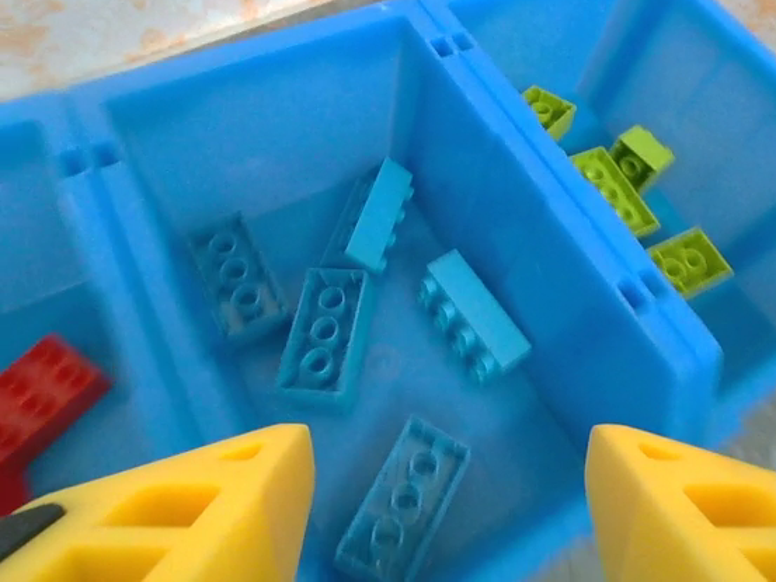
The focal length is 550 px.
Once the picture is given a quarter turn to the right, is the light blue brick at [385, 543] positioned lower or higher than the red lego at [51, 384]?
lower
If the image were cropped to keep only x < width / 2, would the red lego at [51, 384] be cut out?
no
